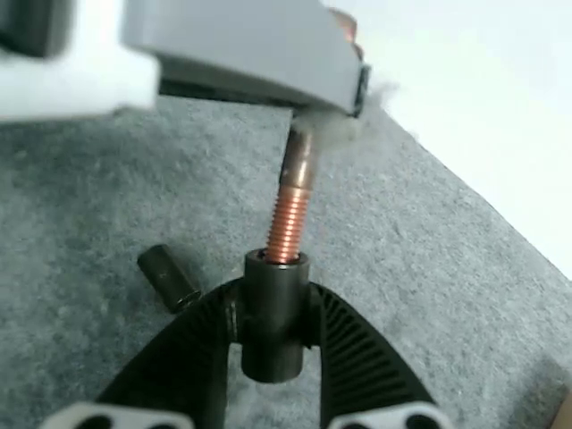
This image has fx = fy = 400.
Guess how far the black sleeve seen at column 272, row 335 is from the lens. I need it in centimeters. 11.3
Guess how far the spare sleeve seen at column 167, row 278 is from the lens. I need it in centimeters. 20.4
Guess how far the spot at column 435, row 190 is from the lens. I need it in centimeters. 41.4
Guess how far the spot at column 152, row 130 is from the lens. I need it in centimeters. 28.1
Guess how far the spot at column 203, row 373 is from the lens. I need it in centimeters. 8.6
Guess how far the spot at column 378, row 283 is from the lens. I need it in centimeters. 28.6
